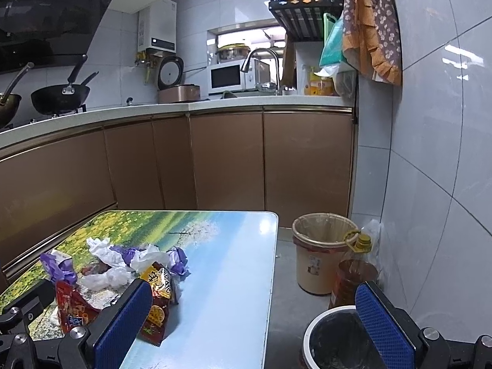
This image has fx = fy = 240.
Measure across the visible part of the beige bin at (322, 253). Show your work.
Physical span: about 34.8 cm
Edge pixels: (299, 285), (333, 213)
Span in the image = sqrt((333 - 299)^2 + (285 - 213)^2) = 80 px
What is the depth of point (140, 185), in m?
1.001
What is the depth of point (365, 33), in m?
0.618
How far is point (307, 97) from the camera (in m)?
1.018
